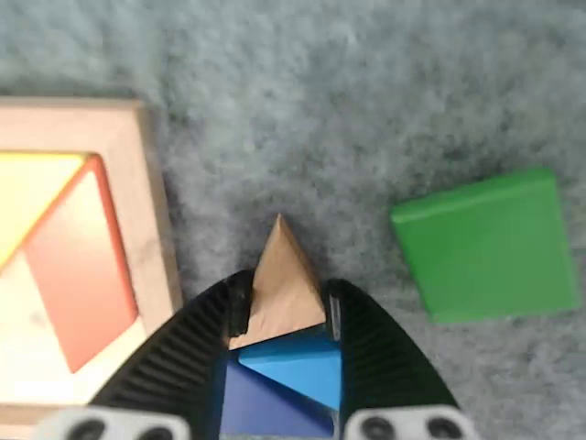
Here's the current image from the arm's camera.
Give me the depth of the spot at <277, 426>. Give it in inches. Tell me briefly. The spot at <277, 426> is at a depth of 6 in.
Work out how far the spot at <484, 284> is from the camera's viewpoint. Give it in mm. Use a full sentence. The distance from the camera to the spot at <484, 284> is 110 mm.
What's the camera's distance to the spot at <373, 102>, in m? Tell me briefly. The spot at <373, 102> is at a depth of 0.09 m.
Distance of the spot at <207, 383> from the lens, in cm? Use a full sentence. The z-distance from the camera to the spot at <207, 383> is 9 cm.
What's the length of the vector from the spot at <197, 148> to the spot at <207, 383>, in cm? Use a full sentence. The segment joining the spot at <197, 148> and the spot at <207, 383> has a length of 5 cm.
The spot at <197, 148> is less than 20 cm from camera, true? Yes.
